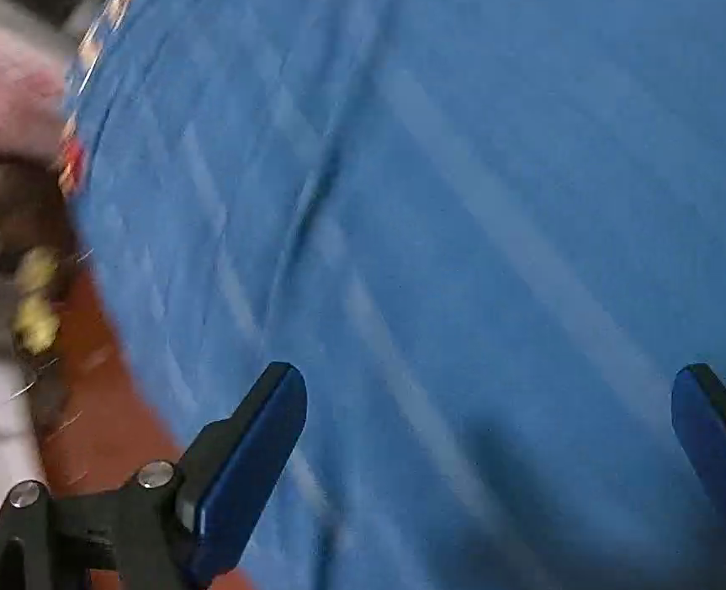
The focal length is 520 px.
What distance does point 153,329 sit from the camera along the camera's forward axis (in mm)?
283

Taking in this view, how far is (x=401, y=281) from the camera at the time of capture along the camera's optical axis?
0.197 metres

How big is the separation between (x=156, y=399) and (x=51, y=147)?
5.613 feet

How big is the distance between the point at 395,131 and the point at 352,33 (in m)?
0.077

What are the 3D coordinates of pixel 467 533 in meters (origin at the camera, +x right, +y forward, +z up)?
(0.031, 0.162, -0.083)

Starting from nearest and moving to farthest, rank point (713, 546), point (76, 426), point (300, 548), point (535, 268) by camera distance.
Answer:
point (713, 546) → point (535, 268) → point (300, 548) → point (76, 426)

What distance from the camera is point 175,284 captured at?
0.900ft

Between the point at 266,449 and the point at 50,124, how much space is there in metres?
1.889

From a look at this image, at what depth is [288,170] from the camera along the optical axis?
24.5 cm

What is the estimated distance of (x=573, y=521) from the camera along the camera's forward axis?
0.473 feet

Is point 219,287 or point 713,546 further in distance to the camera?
point 219,287

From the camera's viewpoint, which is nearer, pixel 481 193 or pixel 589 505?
pixel 589 505

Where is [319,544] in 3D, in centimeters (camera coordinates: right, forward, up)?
(-2.3, 19.4, -10.1)

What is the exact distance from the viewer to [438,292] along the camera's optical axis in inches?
7.37

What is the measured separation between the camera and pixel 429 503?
17.2cm

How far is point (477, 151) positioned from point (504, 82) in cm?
3.3

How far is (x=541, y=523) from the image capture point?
15.0cm

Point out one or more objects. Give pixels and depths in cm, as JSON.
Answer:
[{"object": "bare blue sheet", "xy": [481, 71], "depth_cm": 20.1}]
